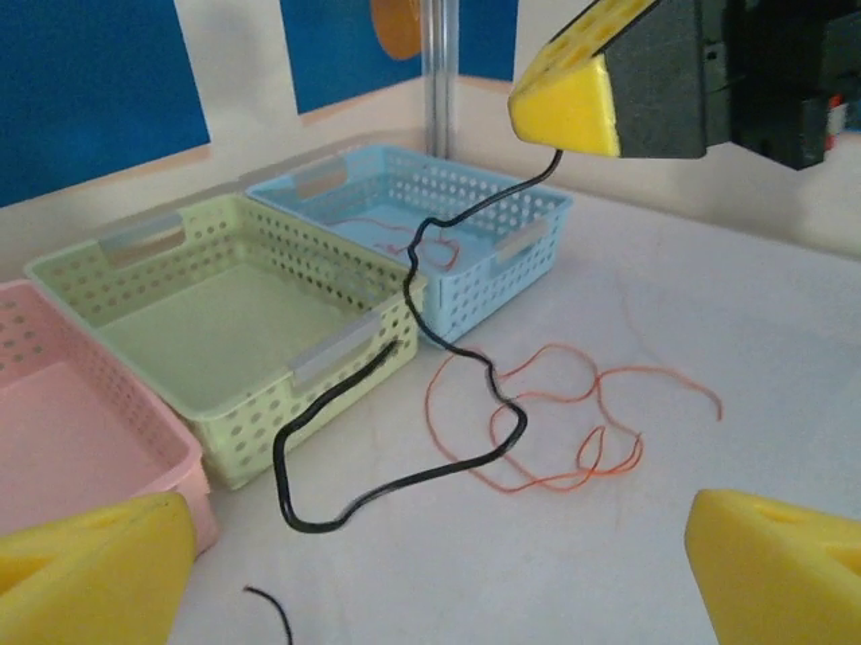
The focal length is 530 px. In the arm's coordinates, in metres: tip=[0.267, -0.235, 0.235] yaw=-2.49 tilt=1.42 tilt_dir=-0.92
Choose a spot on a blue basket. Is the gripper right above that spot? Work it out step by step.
Blue basket: pixel (483, 282)
Spot straight below the gripper: below the image
Offset right in the image ≈ 0.037 m
Offset up in the image ≈ 0.350 m
Image right, in the arm's axes = (cos(yaw), sin(yaw)) = (cos(-2.49), sin(-2.49)) = (-0.795, -0.606)
Image up, in the arm's axes = (-sin(yaw), cos(yaw)) = (0.606, -0.795)
Move = offset right * image right + offset up * image up = 0.037 * (-0.795, -0.606) + 0.350 * (0.606, -0.795) = (0.183, -0.301) m
Target = tip + move = (0.267, -0.235) + (0.183, -0.301) = (0.450, -0.536) m
Distance to move = sqrt(0.183^2 + (-0.301)^2) = 0.352 m
Lined up (within 0.02 m)? 0.352 >= 0.02, so no
